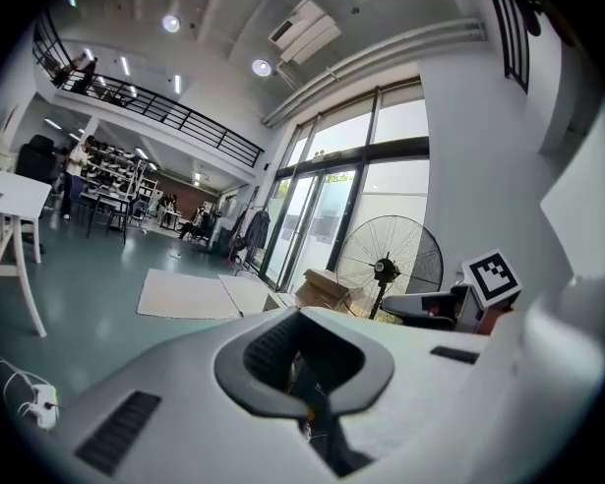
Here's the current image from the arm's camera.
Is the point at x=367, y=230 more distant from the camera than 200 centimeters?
No
